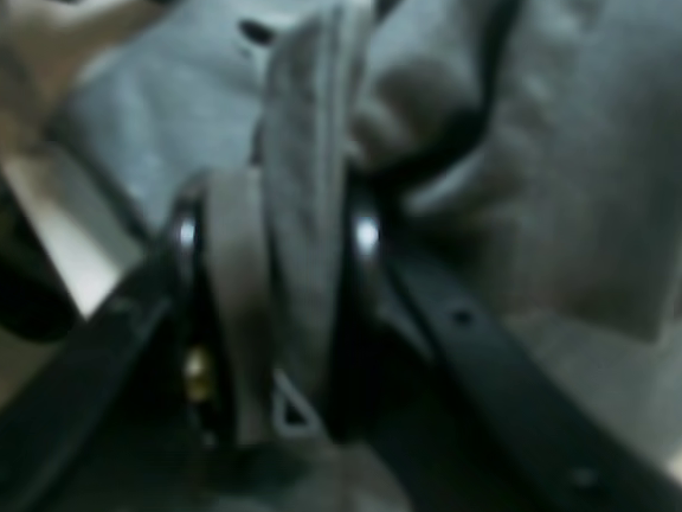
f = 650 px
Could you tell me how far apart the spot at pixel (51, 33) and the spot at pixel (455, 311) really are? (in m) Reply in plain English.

About 0.303 meters.

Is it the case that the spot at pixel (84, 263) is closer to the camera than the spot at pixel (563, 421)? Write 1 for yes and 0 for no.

0

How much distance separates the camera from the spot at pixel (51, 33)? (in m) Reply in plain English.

Roughly 0.314 meters.

